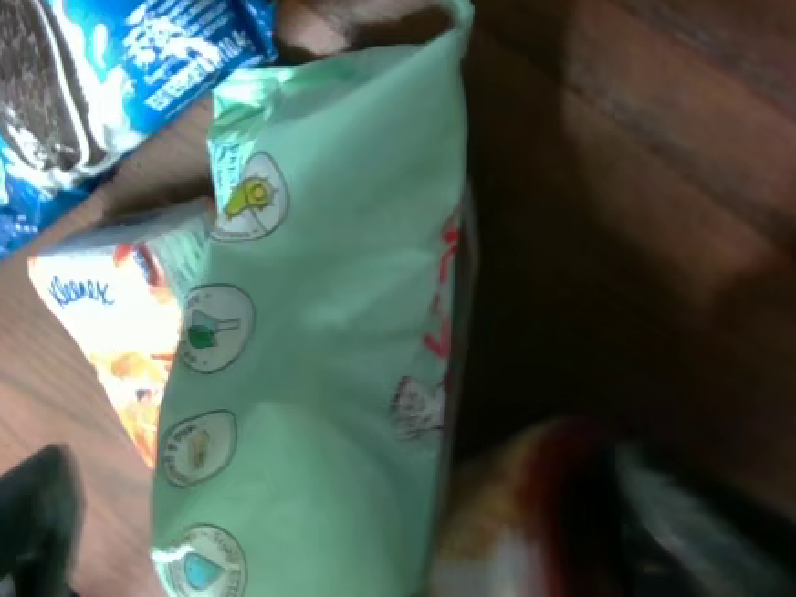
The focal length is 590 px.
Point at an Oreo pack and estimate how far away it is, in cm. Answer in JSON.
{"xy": [90, 30], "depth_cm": 11.0}
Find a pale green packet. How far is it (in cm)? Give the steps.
Position in the image: (305, 393)
Edge pixels: (201, 284), (449, 305)
Span in pixels = √((449 - 201)² + (305 - 284)²) = 249 px
Actual span ≈ 3.6 cm
Depth = focal length × actual span / span in pixels = 590 × 3.6 / 249 = 8.5 cm
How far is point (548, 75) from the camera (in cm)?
9.6
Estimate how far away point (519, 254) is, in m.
0.113
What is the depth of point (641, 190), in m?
0.097
